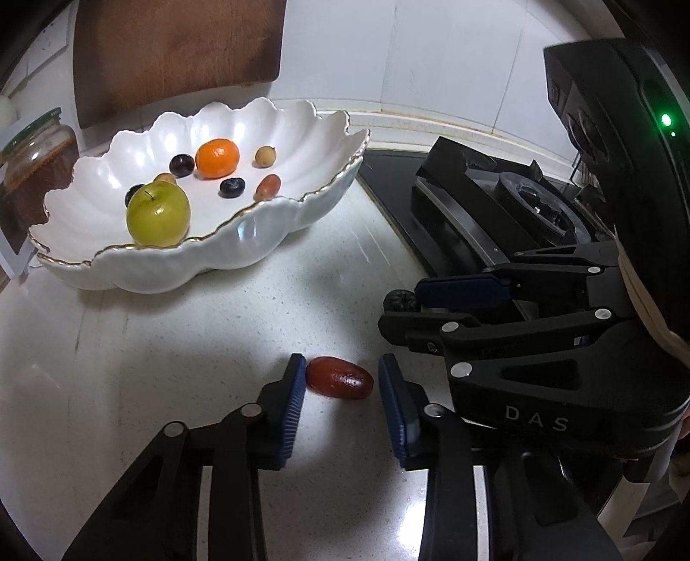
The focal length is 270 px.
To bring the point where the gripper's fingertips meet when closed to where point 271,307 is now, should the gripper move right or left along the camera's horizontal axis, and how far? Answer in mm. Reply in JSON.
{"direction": "left", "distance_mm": 40}

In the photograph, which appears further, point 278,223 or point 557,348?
point 278,223

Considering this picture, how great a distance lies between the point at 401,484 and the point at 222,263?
0.442 ft

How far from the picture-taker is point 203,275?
158 mm

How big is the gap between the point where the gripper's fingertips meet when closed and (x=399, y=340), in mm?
32

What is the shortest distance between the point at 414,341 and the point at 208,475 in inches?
4.50

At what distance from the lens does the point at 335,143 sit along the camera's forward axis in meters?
0.205

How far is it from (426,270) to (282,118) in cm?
22.5

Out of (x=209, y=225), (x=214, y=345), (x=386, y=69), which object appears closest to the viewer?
(x=214, y=345)

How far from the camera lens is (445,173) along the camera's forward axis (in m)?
0.208

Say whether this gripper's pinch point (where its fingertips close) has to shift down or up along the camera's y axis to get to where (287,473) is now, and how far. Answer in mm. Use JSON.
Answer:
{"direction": "down", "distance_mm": 45}

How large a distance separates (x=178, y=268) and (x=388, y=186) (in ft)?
0.692

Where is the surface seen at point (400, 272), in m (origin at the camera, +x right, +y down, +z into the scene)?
(0.040, -0.014, 0.179)

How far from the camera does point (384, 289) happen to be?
0.550 ft

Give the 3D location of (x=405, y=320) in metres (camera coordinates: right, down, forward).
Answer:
(0.030, 0.013, 0.124)

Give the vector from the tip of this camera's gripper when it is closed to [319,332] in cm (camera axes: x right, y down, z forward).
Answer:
(-1.2, -1.3, 1.2)

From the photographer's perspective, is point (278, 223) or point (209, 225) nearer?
point (278, 223)

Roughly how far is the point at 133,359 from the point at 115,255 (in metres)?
0.077

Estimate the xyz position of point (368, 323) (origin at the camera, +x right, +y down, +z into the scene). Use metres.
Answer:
(0.015, 0.017, 0.150)

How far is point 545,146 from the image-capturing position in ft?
1.428

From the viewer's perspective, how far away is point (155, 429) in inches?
3.73

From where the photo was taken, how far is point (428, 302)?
0.154 m

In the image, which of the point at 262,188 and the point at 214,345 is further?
the point at 262,188

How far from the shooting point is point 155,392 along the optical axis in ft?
0.351

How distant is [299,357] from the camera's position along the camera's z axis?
0.115m

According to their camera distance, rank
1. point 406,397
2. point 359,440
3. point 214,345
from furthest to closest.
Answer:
1. point 214,345
2. point 359,440
3. point 406,397

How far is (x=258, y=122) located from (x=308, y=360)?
0.887ft
